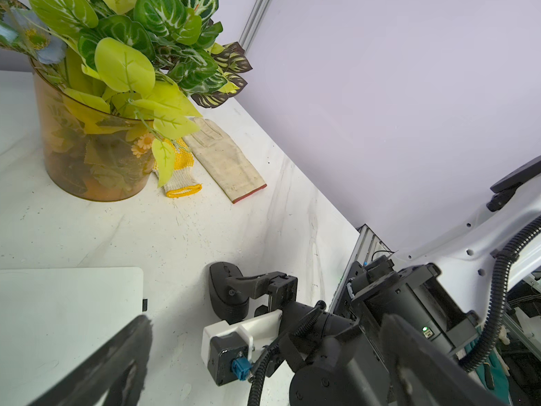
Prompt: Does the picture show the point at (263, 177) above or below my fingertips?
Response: above

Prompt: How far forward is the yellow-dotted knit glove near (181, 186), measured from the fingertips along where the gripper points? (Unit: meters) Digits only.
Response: 0.356

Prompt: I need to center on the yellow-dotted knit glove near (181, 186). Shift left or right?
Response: left

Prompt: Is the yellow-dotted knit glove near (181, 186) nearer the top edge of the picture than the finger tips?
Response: yes

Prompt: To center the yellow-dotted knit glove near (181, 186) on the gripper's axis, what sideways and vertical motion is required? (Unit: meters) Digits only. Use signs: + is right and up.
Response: [-0.177, -0.101]

